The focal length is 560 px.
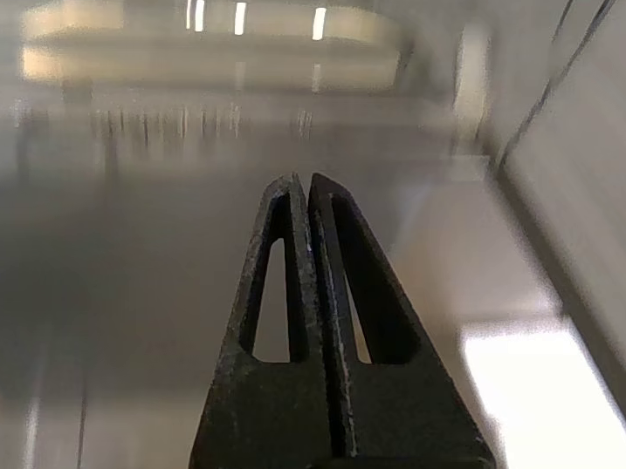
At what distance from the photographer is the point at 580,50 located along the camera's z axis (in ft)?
1.08

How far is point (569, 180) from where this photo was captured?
34.7cm

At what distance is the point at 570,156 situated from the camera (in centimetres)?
34.4

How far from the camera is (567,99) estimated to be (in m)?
0.34

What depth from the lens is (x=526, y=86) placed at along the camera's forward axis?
374 millimetres

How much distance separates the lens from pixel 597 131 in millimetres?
323

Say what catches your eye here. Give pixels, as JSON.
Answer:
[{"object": "blurred drawer", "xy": [186, 43]}]

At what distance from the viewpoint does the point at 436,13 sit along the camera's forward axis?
46.7 centimetres
